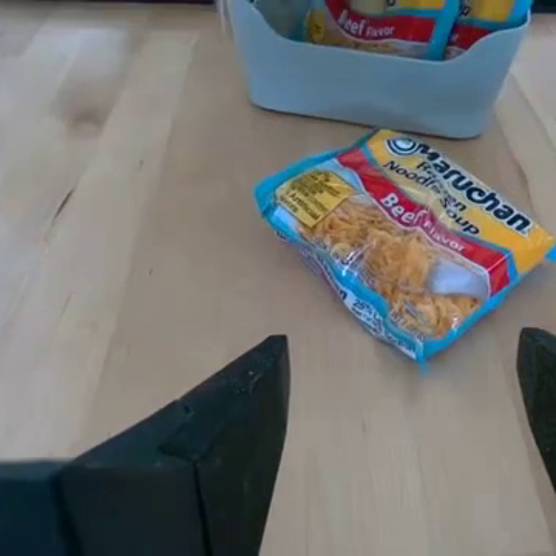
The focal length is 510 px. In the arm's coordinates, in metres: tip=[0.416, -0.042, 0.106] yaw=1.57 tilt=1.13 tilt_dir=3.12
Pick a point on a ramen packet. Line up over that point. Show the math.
Ramen packet: pixel (422, 247)
Where the gripper would land: (361, 531)
Offset right in the picture ≈ 0.028 m
Offset up in the picture ≈ 0.118 m
Picture right, in the arm's axes = (cos(yaw), sin(yaw)) = (cos(1.57), sin(1.57)) = (0.001, 1.000)
Picture up, in the arm's axes = (-sin(yaw), cos(yaw)) = (-1.000, 0.001)
Move = offset right * picture right + offset up * picture up = 0.028 * (0.001, 1.000) + 0.118 * (-1.000, 0.001) = (-0.118, 0.028) m
Target = tip + move = (0.416, -0.042) + (-0.118, 0.028) = (0.298, -0.014) m
Length of the move = sqrt((-0.118)^2 + 0.028^2) = 0.121 m
Lined up already (within 0.02 m)? 0.121 >= 0.02, so no
